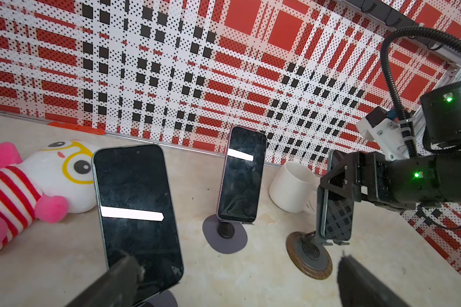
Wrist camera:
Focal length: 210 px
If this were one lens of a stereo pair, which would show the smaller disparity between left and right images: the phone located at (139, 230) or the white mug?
the white mug
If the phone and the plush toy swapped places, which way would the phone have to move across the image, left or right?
left
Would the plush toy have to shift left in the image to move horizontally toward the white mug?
no
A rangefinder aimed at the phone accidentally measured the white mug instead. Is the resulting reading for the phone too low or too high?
too high
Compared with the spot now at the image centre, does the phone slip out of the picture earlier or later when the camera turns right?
earlier
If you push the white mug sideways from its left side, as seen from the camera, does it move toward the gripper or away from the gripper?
away from the gripper
